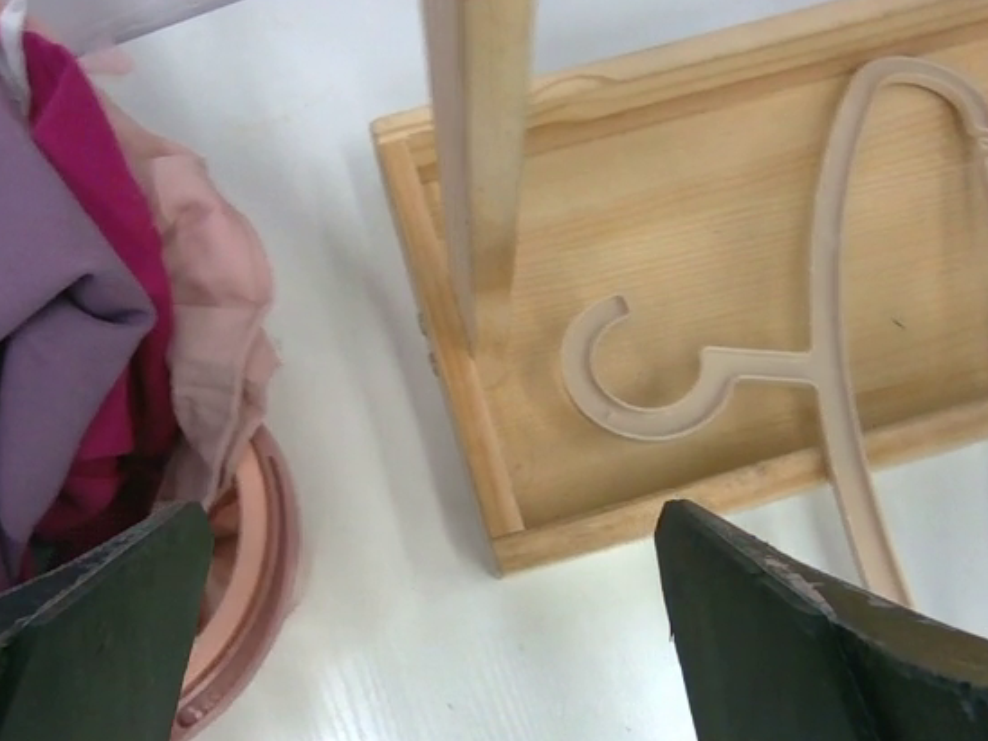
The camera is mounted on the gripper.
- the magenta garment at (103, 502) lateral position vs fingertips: Left 10.8 centimeters
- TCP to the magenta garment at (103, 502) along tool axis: 6.0 centimeters
